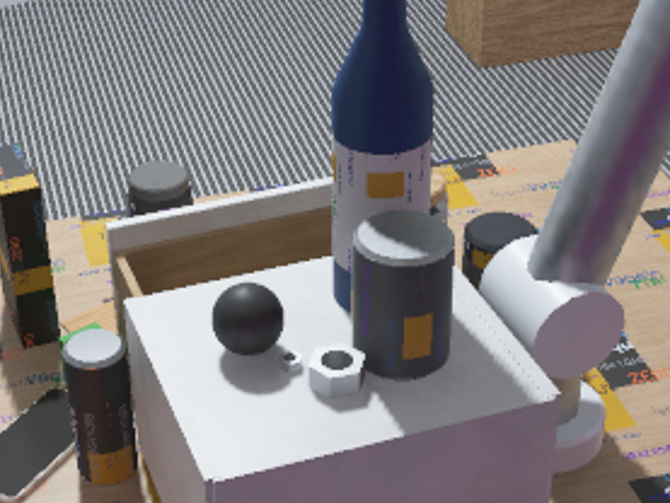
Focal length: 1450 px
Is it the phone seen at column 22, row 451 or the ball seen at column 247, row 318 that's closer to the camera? ball
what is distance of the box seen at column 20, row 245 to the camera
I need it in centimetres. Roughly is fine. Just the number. 133
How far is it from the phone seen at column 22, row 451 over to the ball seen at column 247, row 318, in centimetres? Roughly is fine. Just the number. 30
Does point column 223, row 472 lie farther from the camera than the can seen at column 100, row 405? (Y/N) N
